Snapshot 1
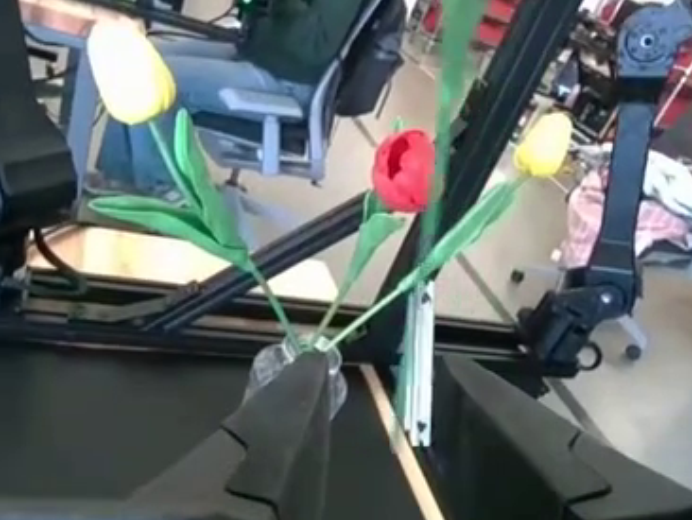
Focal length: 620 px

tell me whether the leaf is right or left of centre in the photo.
Left
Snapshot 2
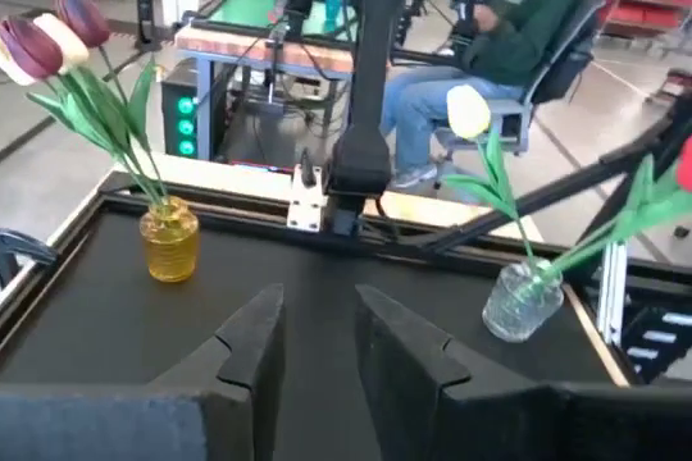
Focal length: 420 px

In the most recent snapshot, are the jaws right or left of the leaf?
Left
